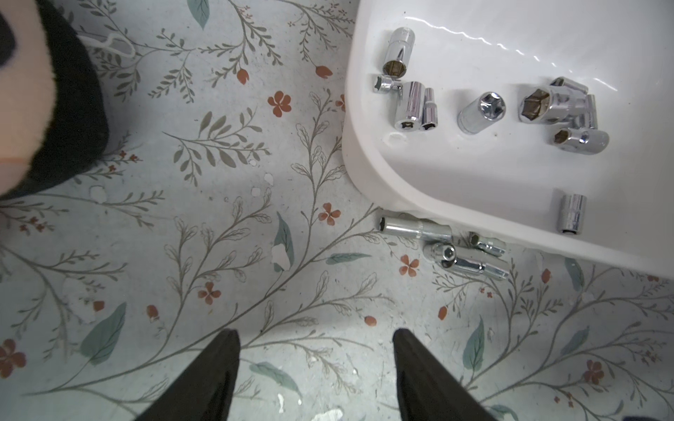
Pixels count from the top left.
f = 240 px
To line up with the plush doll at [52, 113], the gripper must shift left.
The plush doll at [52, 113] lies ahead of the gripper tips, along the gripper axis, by 3.7cm.
